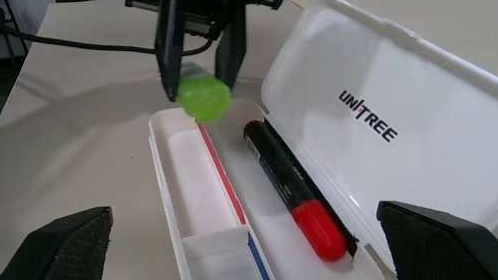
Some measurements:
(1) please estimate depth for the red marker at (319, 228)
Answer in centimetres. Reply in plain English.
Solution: Along the camera's viewing axis, the red marker at (319, 228) is 20.6 cm out.
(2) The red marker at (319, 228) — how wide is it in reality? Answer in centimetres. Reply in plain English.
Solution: To grasp the red marker at (319, 228), the gripper must open about 1.6 cm.
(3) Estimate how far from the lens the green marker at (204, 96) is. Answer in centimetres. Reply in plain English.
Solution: The z-distance from the camera to the green marker at (204, 96) is 22.9 cm.
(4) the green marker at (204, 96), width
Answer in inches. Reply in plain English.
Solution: The breadth of the green marker at (204, 96) is about 1.3 in.
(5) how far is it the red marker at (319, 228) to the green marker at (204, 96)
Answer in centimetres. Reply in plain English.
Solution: The red marker at (319, 228) and the green marker at (204, 96) sit about 9.8 cm from each other.
